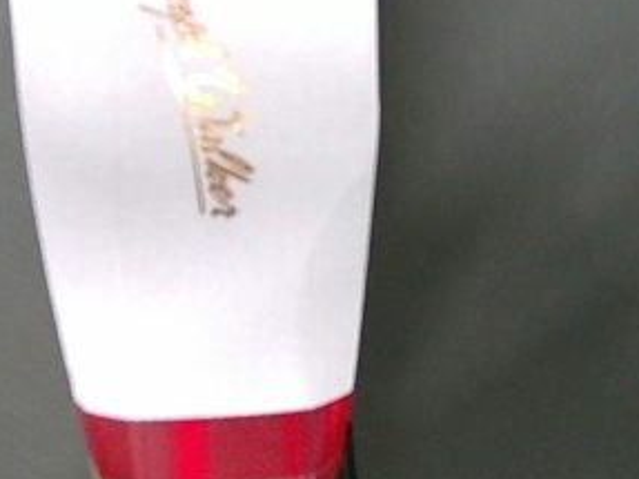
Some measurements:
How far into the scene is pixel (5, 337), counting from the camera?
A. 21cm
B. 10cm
A. 21cm
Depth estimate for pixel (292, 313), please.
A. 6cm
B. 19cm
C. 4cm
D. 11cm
D. 11cm
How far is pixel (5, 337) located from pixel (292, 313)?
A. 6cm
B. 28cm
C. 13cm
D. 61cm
C. 13cm
